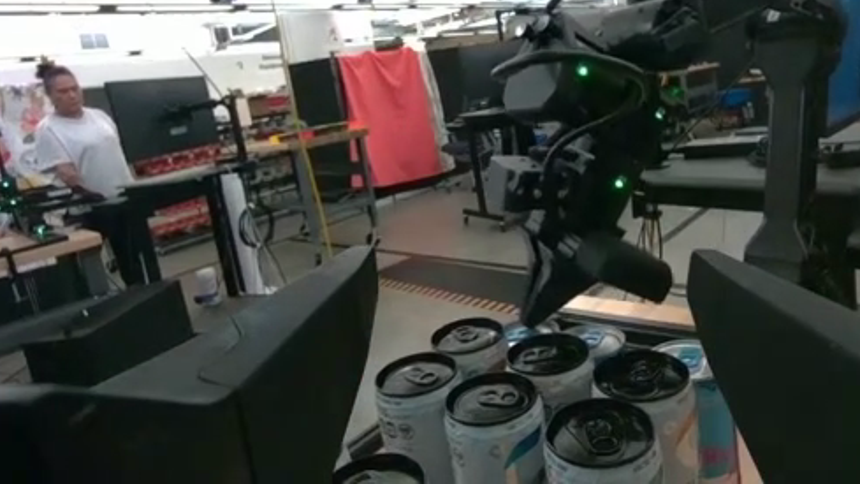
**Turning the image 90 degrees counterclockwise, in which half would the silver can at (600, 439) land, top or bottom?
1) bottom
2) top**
2

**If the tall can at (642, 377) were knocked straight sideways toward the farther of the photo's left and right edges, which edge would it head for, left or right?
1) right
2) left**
2

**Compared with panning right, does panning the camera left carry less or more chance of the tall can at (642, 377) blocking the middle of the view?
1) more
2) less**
2

